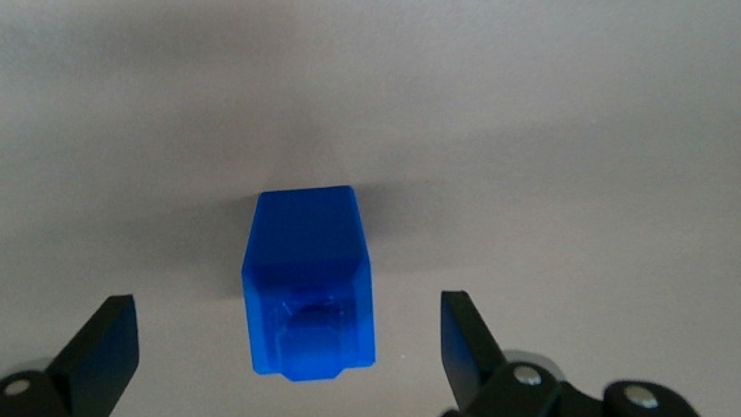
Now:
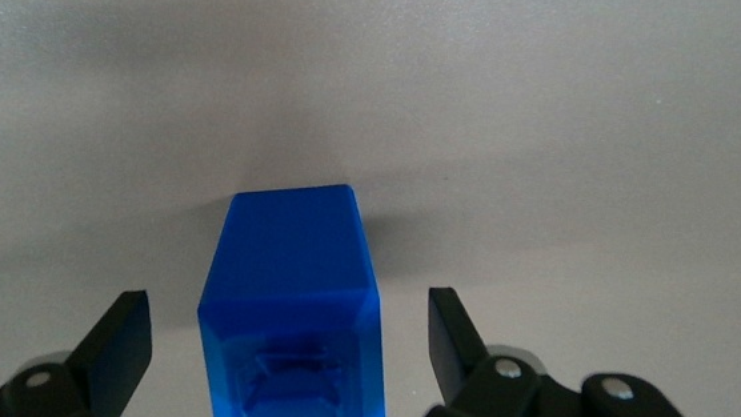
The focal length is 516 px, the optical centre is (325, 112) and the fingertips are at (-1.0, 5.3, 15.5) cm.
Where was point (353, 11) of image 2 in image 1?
[357, 21]
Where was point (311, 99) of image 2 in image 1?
[319, 104]
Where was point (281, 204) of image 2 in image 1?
[298, 199]
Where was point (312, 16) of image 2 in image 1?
[318, 27]
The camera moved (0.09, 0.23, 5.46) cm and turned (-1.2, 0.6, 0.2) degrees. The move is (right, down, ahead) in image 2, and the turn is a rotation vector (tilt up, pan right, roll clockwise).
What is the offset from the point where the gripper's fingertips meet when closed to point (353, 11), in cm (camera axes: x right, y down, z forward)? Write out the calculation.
In image 1: (357, 21)
Lens distortion: small
With the camera's turn undone = (357, 21) rotated by (1.2, -0.6, -0.2) degrees = (351, 10)
Shift in x = 351 - 353 = -2 px, too small to triangulate
Depth ≈ 18.0 cm
Right of the camera = (x - centre x) × depth / focal length = (353 - 325) × 18.0 / 516 = 1.0 cm
Down from the camera = (y - centre y) × depth / focal length = (11 - 112) × 18.0 / 516 = -3.5 cm
Offset = (right, down, depth) - fingertips = (1.0, -3.5, 18.0) - (-1.0, 5.3, 15.5) = (2.0, -8.8, 2.5) cm
Between the fingers? no
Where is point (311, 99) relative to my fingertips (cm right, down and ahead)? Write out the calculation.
In image 1: (319, 104)
Lens distortion: small
With the camera's turn undone = (319, 104) rotated by (1.2, -0.6, -0.2) degrees = (314, 93)
Shift in y = 93 - 99 = -6 px, too small to triangulate
Depth ≈ 18.8 cm
Right of the camera = (x - centre x) × depth / focal length = (311 - 325) × 18.8 / 516 = -0.5 cm
Down from the camera = (y - centre y) × depth / focal length = (99 - 112) × 18.8 / 516 = -0.5 cm
Offset = (right, down, depth) - fingertips = (-0.5, -0.5, 18.8) - (-1.0, 5.3, 15.5) = (0.5, -5.8, 3.3) cm
Between the fingers? no
